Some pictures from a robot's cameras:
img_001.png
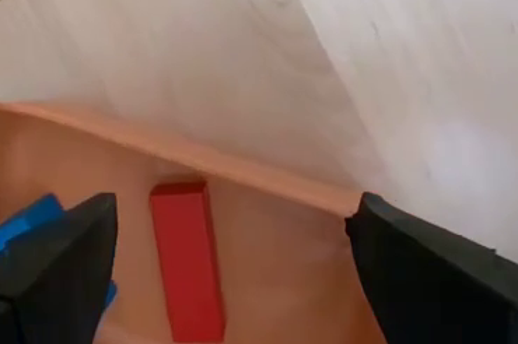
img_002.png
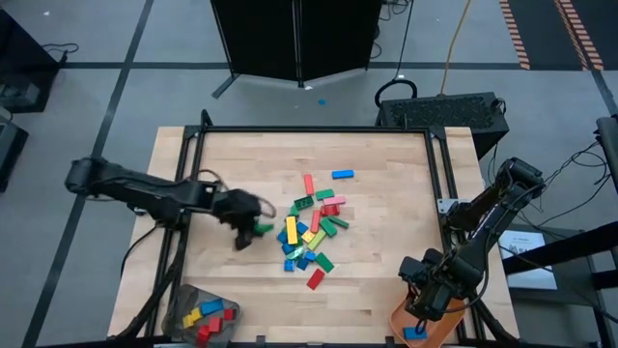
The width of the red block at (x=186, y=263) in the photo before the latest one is 2.6 centimeters.
